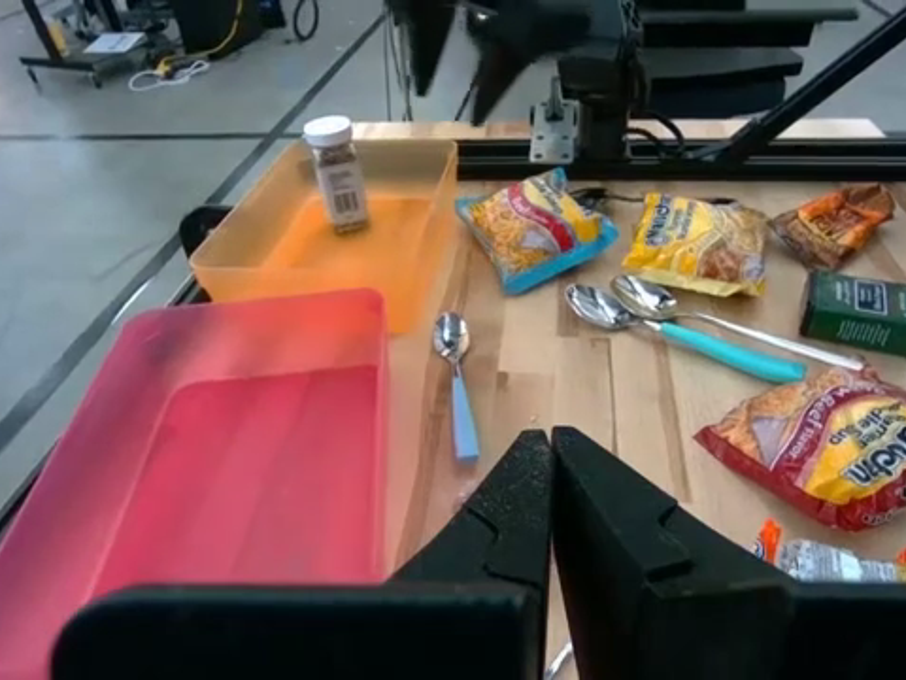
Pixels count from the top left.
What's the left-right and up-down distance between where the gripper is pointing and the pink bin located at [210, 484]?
19.8 cm left, 17.0 cm down

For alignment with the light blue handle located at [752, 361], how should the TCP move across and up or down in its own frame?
18.2 cm right, 10.9 cm down

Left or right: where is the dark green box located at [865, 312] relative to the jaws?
Right

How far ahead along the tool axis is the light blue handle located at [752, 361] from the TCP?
32.3 cm

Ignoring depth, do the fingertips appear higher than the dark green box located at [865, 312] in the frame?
No

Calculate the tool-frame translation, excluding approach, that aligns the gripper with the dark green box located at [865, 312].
27.1 cm right, 7.7 cm down

